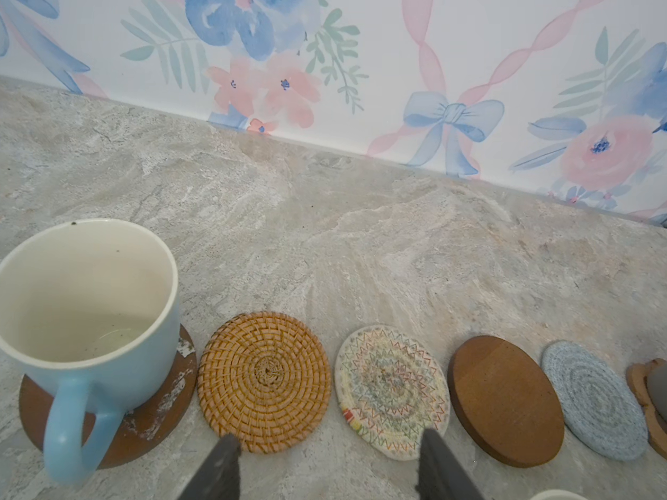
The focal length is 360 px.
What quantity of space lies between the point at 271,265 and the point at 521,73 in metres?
0.41

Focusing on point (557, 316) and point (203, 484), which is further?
point (557, 316)

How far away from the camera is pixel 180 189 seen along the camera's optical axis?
38.3 centimetres

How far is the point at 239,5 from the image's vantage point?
401 mm

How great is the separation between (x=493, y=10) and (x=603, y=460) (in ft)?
1.50

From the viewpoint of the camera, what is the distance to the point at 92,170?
1.200ft

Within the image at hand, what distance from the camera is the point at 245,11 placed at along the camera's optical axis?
0.41 m

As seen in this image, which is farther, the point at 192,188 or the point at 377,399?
the point at 192,188

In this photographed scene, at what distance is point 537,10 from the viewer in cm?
42.6

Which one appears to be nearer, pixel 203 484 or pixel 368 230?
pixel 203 484

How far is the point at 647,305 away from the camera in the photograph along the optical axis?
0.49 m

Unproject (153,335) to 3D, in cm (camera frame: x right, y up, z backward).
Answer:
(-8.9, -4.0, -17.4)

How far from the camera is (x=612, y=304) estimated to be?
0.47 meters

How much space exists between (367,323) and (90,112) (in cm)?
39.5

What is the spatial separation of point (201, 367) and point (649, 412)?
1.445 feet

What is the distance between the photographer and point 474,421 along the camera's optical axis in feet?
1.00

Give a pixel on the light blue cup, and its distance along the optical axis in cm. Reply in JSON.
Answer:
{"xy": [81, 307], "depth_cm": 22.5}

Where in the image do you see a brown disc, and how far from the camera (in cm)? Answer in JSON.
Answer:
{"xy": [153, 417], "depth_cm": 23.9}

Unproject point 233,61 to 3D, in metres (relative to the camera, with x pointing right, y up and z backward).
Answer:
(-0.127, 0.222, -0.442)
